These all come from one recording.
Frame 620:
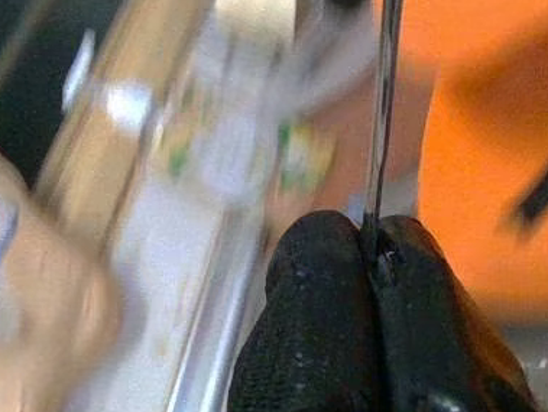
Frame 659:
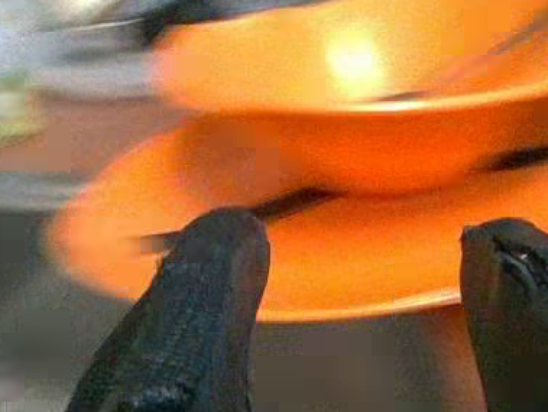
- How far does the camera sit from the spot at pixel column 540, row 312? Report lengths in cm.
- Looks like 7.1 cm.
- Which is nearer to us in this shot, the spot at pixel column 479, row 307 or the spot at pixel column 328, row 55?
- The spot at pixel column 479, row 307.
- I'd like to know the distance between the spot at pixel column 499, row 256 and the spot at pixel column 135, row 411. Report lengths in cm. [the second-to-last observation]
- Estimated: 34.4 cm.
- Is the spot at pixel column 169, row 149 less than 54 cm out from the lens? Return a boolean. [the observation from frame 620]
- True
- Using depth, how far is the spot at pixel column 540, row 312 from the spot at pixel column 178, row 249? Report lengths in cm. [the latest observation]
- Best guess: 4.9 cm.
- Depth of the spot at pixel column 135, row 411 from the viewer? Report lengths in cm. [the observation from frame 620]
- It's 44.8 cm away.
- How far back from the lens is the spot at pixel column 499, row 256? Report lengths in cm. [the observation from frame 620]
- Approximately 18.5 cm.
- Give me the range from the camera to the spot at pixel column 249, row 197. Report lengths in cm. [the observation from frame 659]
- I'd estimate 25.6 cm.
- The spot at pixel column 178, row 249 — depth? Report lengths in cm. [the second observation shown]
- 8.6 cm or so.
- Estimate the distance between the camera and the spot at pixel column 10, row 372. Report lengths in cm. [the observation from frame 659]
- Roughly 38.3 cm.
